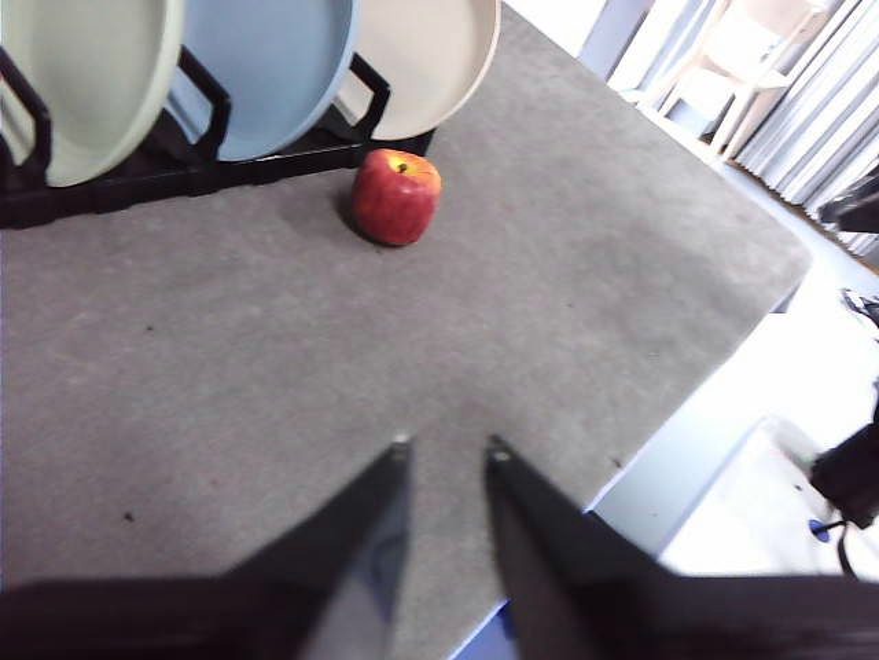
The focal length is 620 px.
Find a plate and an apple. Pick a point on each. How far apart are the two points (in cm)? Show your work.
Plate: pixel (99, 58), depth ≈ 40.6 cm
Apple: pixel (398, 184), depth ≈ 48.2 cm
Offset in the image plane ≈ 19.8 cm
Depth offset = 48.2 − 40.6 = 7.6 cm
Distance = √(offset in the image plane² + depth offset²) = √(19.8² + 7.6²) = 21.2 cm
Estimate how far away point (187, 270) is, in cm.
42.9
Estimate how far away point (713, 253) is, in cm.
77.3
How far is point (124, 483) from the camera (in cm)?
32.2
